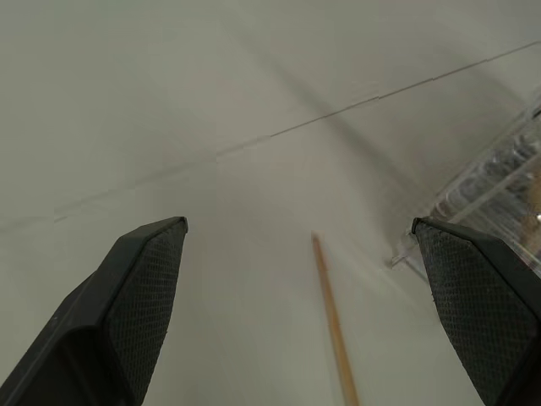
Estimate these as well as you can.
Which one is more in the foreground, the surface at (326, 262) or the surface at (259, 156)? Use a full sentence.
The nearer to the camera, of the surface at (326, 262) and the surface at (259, 156), is the surface at (326, 262).
From the camera's point of view, is the surface at (315, 263) more than 0.6m away? True or false?
False
Work out whether the surface at (458, 243) or the surface at (354, 233) is the more distant one. Use a full sentence.
Of the surface at (458, 243) and the surface at (354, 233), the one sitting further away is the surface at (354, 233).
Not the pixel distance, the real one: how far is the surface at (326, 262) from the surface at (458, 243)? Use a full sentence.
Going straight from the surface at (326, 262) to the surface at (458, 243) covers 0.168m.
